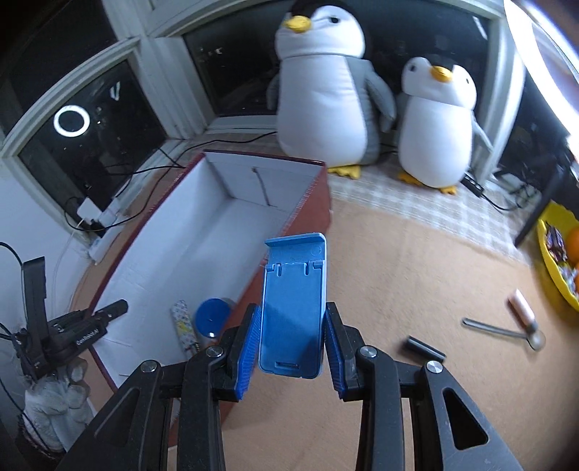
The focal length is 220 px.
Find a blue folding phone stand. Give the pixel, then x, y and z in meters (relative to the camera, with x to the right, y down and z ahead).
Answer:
[293,289], at (0.001, 0.019, 0.114)

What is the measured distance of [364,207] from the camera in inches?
11.96

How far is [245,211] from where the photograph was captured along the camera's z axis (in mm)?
339

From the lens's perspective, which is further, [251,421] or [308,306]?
[251,421]

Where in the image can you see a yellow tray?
[553,268]

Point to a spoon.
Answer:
(503, 331)

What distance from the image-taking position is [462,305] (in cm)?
20.5

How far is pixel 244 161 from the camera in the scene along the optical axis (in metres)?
0.267

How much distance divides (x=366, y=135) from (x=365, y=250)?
0.174 m

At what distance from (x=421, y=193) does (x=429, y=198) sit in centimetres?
1.5

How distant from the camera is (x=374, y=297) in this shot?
0.781 ft

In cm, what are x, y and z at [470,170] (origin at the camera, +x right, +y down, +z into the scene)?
(33.6, -15.3, 29.5)

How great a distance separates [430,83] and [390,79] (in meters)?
0.091

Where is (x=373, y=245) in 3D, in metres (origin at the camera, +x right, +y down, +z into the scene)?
(0.106, -0.008, 0.271)

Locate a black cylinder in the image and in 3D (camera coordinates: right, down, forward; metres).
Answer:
(423, 350), at (0.137, 0.102, 0.186)

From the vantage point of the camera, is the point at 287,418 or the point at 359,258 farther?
the point at 359,258

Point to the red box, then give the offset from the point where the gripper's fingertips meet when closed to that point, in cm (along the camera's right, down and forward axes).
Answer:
[311,196], offset (1.8, -8.9, 7.5)

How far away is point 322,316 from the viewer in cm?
10.6

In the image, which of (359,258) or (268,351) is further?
(359,258)

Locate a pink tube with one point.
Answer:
(523, 308)

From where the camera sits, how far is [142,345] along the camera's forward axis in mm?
252

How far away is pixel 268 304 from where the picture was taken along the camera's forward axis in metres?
0.115

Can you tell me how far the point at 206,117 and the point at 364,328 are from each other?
2.060ft
